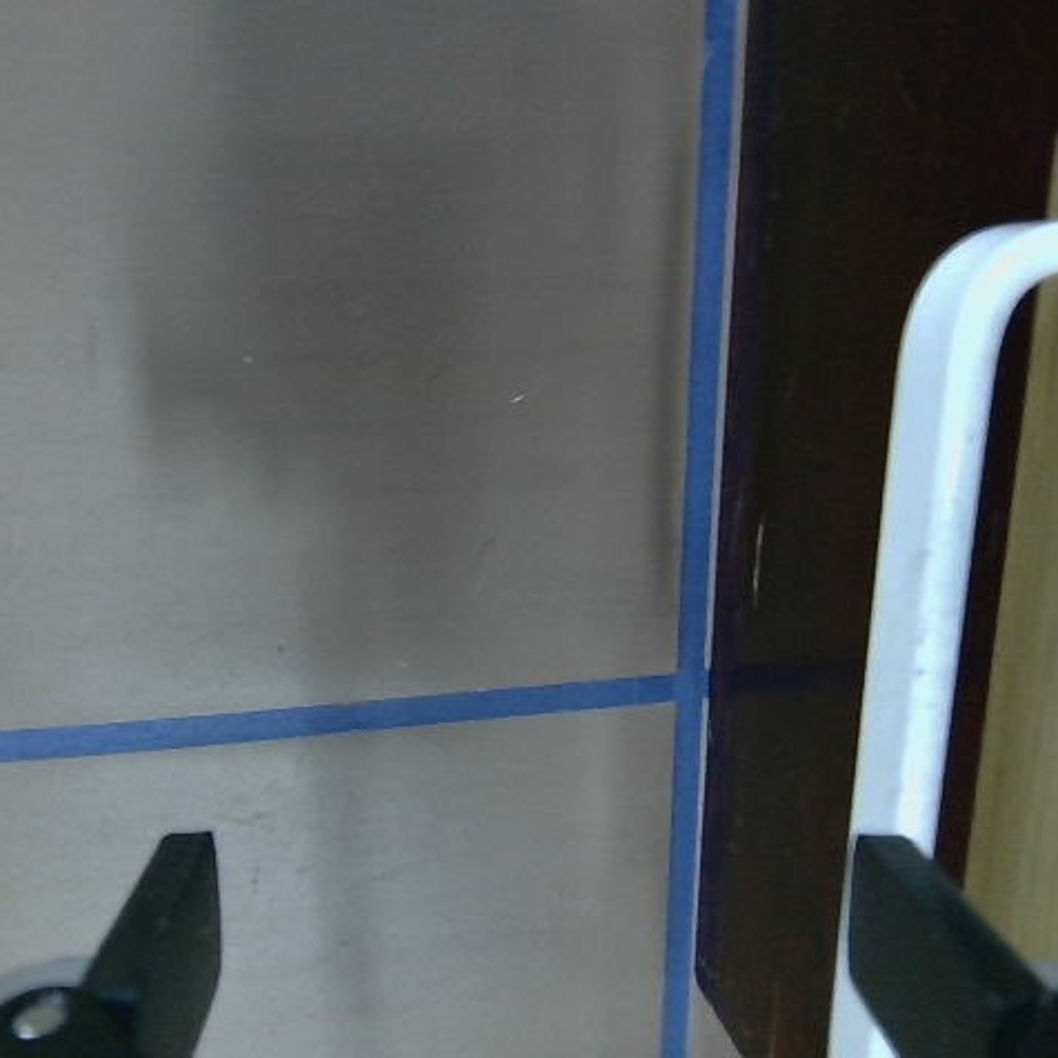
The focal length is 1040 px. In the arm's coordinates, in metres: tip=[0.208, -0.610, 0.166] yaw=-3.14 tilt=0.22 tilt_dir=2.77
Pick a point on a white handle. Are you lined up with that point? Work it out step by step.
White handle: pixel (965, 301)
Where the gripper would land: (379, 501)
Error right in the image: about 0.071 m
Error up in the image: about 0.069 m
Image right, in the arm's axes = (cos(yaw), sin(yaw)) = (cos(-3.14), sin(-3.14)) = (-1.000, -0.002)
Image up, in the arm's axes = (-sin(yaw), cos(yaw)) = (0.002, -1.000)
Move = error right * image right + error up * image up = 0.071 * (-1.000, -0.002) + 0.069 * (0.002, -1.000) = (-0.071, -0.069) m
Target = tip + move = (0.208, -0.610) + (-0.071, -0.069) = (0.137, -0.679) m
Length of the move = sqrt((-0.071)^2 + (-0.069)^2) = 0.099 m
Lined up (within 0.02 m)? 0.099 >= 0.02, so no
